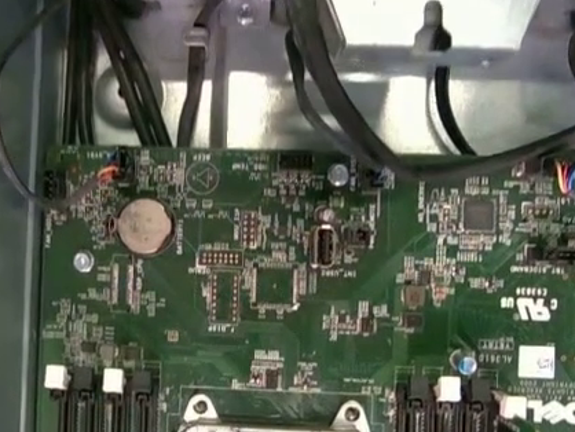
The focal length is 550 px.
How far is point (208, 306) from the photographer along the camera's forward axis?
0.658 feet

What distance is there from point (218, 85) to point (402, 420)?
0.145 metres

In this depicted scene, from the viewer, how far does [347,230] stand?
8.00 inches

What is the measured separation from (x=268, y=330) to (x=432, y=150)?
0.095 metres

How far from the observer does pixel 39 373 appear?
193 mm

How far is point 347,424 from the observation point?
19.9 centimetres

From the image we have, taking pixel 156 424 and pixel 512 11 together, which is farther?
pixel 156 424

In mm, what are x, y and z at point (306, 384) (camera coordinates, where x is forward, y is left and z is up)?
(201, -7, -62)

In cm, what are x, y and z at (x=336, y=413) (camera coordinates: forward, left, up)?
(20.1, -1.8, -7.3)

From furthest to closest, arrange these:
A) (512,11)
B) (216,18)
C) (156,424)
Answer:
(216,18)
(156,424)
(512,11)

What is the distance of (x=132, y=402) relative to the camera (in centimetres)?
19.2

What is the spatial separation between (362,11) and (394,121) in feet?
0.330

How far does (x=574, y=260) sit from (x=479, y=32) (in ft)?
0.355

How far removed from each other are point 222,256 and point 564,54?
0.513 ft

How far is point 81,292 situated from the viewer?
0.649 feet

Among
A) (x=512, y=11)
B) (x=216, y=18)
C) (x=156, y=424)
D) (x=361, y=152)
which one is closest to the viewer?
(x=512, y=11)

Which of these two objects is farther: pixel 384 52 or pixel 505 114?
pixel 505 114

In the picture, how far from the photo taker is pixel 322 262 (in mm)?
192

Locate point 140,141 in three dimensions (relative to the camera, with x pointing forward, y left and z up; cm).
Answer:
(21.3, 5.8, 3.0)

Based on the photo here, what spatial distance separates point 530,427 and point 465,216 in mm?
74

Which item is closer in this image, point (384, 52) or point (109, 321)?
point (384, 52)

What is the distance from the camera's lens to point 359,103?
0.734 feet

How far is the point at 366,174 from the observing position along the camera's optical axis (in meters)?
0.207
